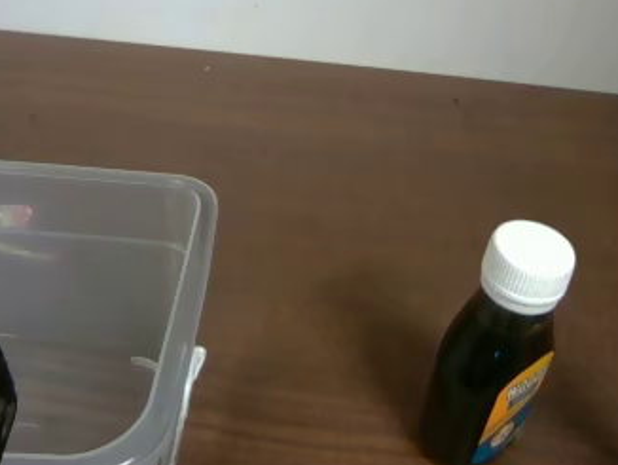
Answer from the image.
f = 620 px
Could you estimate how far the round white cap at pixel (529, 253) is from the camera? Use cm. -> About 21.3 cm.
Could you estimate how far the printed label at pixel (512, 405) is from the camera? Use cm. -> About 24.1 cm.
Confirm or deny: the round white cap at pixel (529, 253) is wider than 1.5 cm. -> Yes.
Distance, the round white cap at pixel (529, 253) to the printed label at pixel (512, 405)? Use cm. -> About 7.1 cm.
